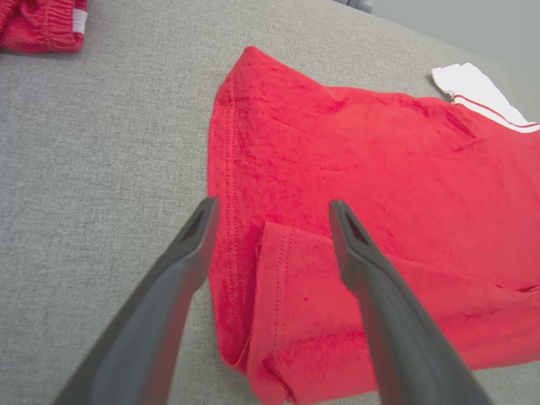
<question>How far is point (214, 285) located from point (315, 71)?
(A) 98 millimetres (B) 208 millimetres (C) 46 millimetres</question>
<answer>B</answer>
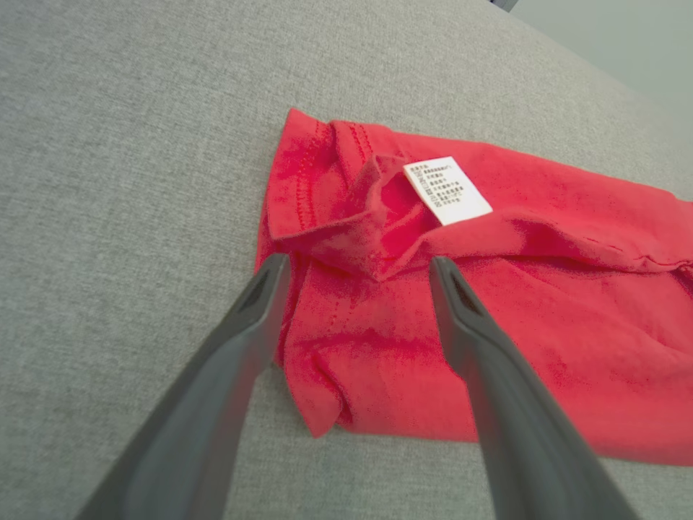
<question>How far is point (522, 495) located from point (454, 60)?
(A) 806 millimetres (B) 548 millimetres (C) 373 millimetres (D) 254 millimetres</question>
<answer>D</answer>
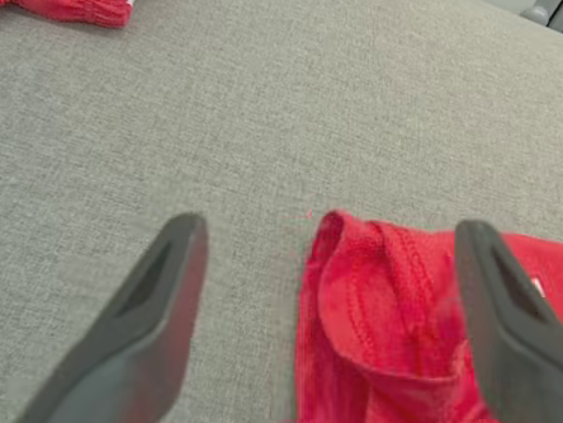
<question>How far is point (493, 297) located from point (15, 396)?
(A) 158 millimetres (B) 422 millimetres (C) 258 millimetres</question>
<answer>A</answer>
